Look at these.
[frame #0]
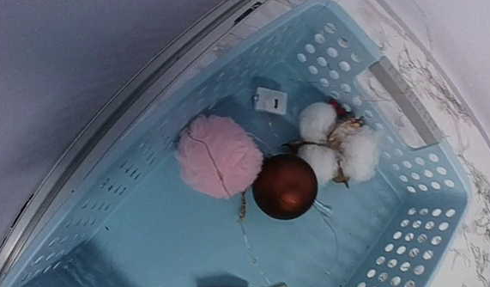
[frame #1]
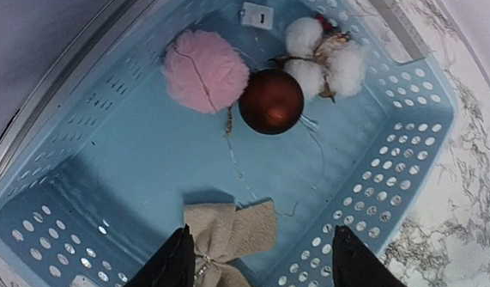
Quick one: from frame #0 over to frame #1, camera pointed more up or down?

down

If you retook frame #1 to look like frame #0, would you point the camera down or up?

up

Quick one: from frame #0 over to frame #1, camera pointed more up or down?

down

